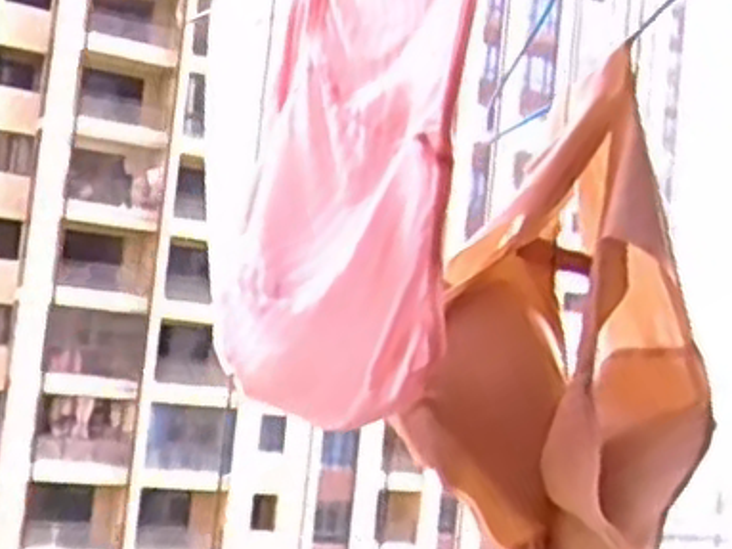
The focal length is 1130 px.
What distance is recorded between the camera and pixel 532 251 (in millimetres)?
686

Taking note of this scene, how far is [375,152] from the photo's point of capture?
0.556 m

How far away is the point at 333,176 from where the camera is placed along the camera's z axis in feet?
1.869

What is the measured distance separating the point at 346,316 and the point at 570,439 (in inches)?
5.63

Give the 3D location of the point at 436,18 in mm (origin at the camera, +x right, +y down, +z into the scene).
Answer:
(34, -123, 545)

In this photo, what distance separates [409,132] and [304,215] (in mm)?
71

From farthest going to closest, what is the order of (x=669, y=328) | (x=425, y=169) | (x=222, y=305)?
(x=669, y=328), (x=222, y=305), (x=425, y=169)

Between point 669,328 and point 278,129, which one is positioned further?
point 669,328

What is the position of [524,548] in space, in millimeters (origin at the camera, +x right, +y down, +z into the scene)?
(84, 146, 611)

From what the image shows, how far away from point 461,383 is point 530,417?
0.039 metres

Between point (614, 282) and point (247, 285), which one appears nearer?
point (247, 285)

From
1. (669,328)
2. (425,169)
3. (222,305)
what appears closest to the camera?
(425,169)

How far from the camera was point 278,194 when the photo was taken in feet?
1.885

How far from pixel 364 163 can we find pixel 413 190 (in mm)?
40

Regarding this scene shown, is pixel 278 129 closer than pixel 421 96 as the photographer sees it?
No

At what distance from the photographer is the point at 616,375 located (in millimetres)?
691

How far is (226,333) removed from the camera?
0.576 metres

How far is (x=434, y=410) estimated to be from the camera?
0.594 meters

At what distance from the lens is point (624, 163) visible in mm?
641

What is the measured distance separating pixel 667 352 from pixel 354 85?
24.1 cm

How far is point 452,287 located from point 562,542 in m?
0.146

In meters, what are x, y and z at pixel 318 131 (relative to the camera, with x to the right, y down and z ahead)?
(-0.025, -0.073, 0.577)

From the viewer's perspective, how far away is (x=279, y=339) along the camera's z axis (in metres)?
0.557
